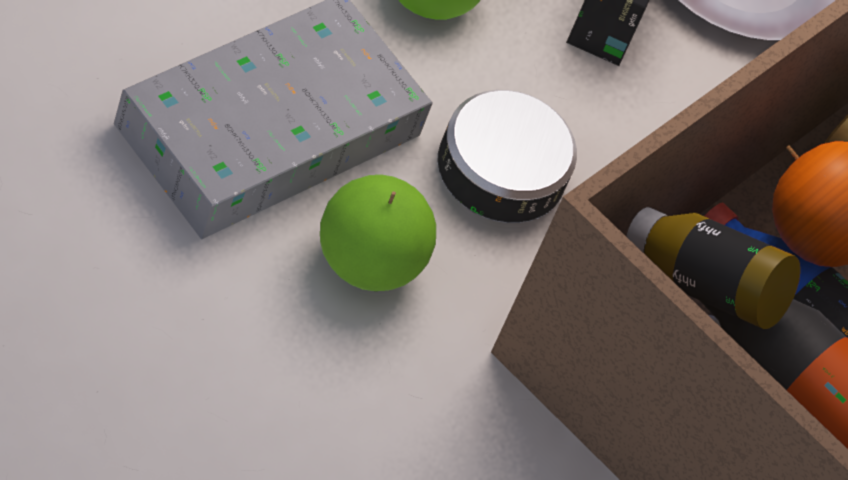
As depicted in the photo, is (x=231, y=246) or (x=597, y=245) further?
(x=231, y=246)

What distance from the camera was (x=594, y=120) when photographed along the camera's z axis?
7.076 ft

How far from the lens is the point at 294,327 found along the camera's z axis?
2.011 m

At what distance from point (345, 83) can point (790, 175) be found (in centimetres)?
28.6

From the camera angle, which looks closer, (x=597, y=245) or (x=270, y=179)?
(x=597, y=245)

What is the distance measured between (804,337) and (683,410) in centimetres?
8.4

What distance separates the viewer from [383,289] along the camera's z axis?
2016 millimetres

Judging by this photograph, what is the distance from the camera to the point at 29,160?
2035 millimetres

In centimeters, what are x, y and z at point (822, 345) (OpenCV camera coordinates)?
(23.3, 6.2, 193.1)

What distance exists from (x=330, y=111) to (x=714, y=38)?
0.304 meters

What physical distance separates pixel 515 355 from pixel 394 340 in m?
0.075

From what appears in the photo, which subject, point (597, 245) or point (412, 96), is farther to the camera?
point (412, 96)

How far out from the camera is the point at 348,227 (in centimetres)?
199.4

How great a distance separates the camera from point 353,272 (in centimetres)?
200.2

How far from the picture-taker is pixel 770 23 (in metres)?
2.225

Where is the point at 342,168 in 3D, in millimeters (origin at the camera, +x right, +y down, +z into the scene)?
(-51, -45, 2079)

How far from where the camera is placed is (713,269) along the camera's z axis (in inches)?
75.14

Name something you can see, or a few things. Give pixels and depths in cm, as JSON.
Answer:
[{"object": "bottle", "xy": [719, 264], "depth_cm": 190.7}]
